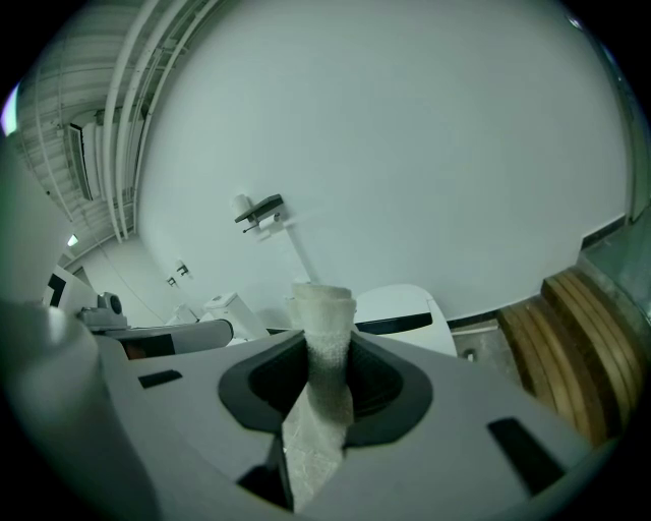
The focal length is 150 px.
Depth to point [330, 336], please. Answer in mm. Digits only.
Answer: 90
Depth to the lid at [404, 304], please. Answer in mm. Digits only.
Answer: 515
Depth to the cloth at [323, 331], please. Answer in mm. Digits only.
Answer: 91
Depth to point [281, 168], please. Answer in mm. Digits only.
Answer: 629
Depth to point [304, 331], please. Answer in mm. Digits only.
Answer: 97
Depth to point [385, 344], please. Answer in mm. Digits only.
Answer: 80
